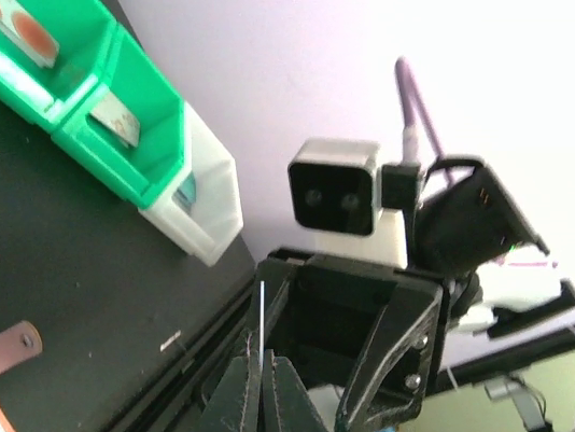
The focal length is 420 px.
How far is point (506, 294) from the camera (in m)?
0.400
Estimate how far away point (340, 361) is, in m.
0.224
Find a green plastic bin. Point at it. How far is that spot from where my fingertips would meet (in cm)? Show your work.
Where the fingertips would meet: at (261, 377), depth: about 9.6 cm
Green plastic bin: at (139, 173), depth: about 43.5 cm
Forward = object depth - fingertip depth = 43.5 - 9.6 = 33.9 cm
Right of the fingertips: about -12.3 cm
Down from the fingertips: about -9.2 cm
Distance = sqrt(forward^2 + right^2 + down^2) = sqrt(33.9^2 + (-12.3)^2 + (-9.2)^2) = 37.2 cm
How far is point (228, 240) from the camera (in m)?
0.535
